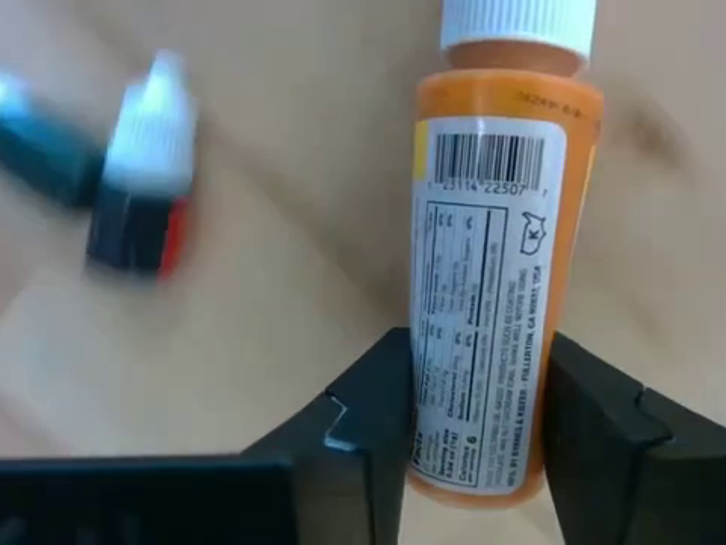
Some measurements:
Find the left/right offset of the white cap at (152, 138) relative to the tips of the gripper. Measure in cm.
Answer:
left: 7.0
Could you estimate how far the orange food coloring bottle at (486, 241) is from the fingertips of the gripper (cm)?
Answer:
4.2
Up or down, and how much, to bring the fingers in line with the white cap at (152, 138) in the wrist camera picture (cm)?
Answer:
up: 4.6
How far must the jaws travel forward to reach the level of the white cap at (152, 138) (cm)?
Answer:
1.1
